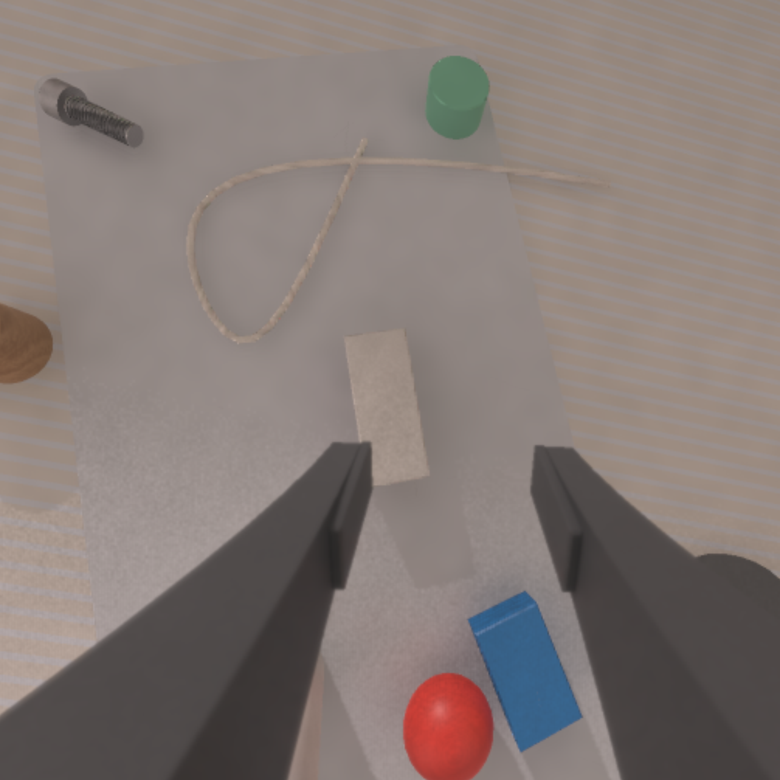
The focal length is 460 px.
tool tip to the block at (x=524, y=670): 15 cm
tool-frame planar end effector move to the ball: left by 0 cm; down by 14 cm
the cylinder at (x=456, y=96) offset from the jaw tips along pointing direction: 18 cm
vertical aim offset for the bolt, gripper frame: up by 11 cm
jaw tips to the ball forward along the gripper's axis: 3 cm
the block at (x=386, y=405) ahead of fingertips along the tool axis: 10 cm
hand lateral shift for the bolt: left by 18 cm
